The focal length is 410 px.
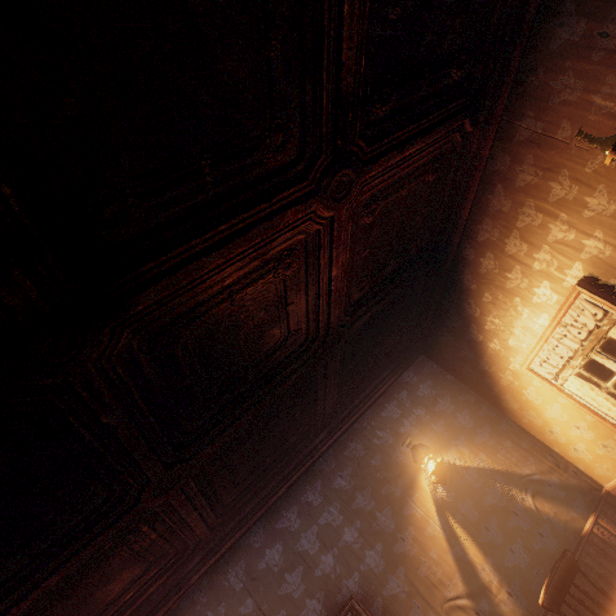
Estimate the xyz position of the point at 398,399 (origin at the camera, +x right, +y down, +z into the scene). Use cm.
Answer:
(136, 134, 616)

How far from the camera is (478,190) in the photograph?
4.26 metres

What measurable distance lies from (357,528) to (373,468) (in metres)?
0.75

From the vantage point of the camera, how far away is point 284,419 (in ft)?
14.8

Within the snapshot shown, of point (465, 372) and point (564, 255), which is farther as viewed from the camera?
point (465, 372)

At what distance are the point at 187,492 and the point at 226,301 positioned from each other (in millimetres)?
2107

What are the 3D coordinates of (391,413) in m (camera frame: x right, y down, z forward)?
(1.23, 1.52, 6.02)

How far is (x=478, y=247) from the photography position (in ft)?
15.3

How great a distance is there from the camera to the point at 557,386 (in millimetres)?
4887

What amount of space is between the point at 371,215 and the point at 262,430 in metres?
2.40

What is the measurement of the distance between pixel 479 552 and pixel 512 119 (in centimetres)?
476

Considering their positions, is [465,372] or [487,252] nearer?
[487,252]

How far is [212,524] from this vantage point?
472cm

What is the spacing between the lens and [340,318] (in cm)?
408

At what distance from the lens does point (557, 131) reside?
3.38 metres

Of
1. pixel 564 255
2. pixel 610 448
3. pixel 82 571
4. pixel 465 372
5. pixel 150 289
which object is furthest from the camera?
pixel 465 372

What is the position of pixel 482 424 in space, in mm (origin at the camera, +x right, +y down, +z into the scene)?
(2507, 1648, 5885)

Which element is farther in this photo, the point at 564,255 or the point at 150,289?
the point at 564,255

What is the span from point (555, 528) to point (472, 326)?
2.61 metres

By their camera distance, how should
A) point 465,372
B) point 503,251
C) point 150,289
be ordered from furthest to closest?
point 465,372
point 503,251
point 150,289

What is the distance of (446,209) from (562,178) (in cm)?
119

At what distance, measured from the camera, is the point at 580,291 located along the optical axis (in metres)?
3.95

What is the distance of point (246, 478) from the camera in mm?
4662
